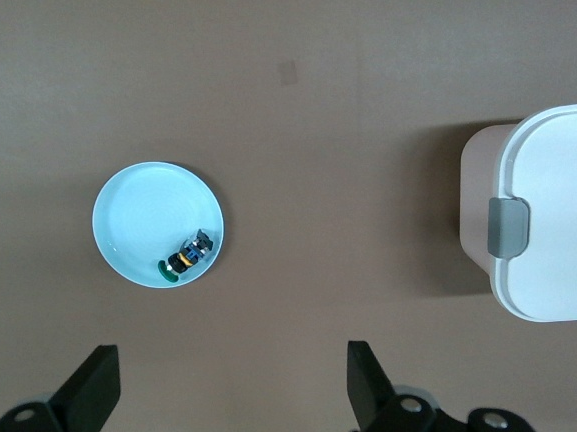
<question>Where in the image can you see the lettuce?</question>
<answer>No lettuce visible.</answer>
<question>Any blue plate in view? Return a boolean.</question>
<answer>True</answer>
